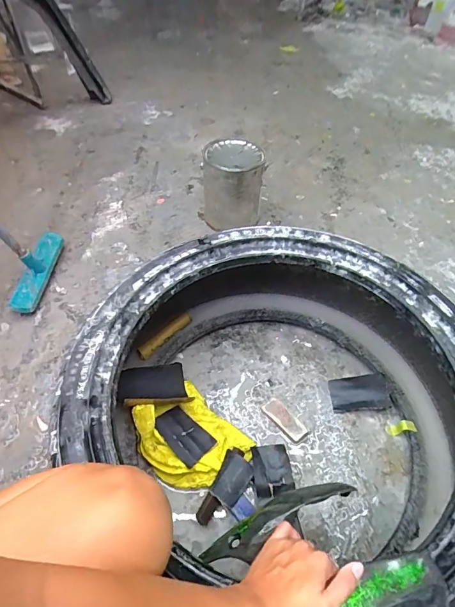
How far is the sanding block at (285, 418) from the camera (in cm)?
77.9
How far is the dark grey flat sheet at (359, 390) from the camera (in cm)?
80.4
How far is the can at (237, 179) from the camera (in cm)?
108.1
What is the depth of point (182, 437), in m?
0.731
